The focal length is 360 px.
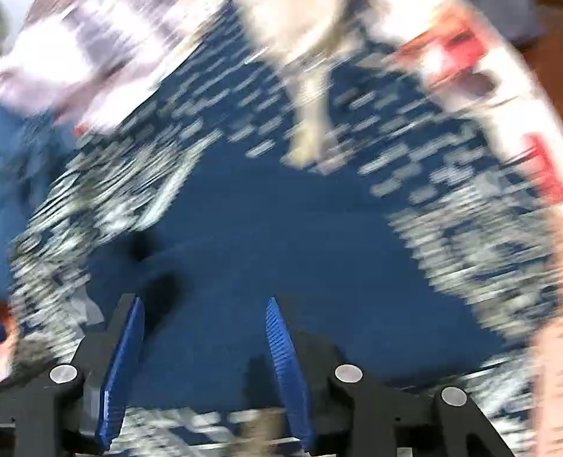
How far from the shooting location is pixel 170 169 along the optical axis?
0.939 ft

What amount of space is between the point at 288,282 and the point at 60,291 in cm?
18.2

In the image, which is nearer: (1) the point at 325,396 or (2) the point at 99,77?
(1) the point at 325,396

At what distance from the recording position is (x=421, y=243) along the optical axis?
0.770ft

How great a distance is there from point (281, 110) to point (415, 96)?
12.3cm

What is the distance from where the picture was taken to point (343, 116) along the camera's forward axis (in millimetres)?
292

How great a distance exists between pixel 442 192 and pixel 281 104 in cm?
15.0

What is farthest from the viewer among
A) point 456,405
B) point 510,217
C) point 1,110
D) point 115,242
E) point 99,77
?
point 99,77

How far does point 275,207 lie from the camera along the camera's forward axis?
0.262 metres

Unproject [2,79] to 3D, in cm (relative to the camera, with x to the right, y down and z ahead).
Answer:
(-41.3, -23.2, 39.5)

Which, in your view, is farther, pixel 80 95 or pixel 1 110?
pixel 80 95

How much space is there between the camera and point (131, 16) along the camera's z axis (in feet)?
1.470

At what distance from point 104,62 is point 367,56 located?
364 mm

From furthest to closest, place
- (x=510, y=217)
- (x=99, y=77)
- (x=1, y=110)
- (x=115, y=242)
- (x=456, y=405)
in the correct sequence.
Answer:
(x=99, y=77) > (x=1, y=110) > (x=115, y=242) > (x=510, y=217) > (x=456, y=405)

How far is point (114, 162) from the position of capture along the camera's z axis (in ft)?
1.006

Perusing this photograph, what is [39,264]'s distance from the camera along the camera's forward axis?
26.2 centimetres

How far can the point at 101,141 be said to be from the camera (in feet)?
1.075

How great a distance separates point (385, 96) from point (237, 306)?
0.215 metres

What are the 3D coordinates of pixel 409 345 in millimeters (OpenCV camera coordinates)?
(75, 65, 191)

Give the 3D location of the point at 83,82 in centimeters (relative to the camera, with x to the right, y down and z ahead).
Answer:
(-27.8, -21.5, 43.8)

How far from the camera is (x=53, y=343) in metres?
0.229

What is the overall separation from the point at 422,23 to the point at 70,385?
1.590ft

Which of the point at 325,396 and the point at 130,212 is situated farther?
the point at 130,212
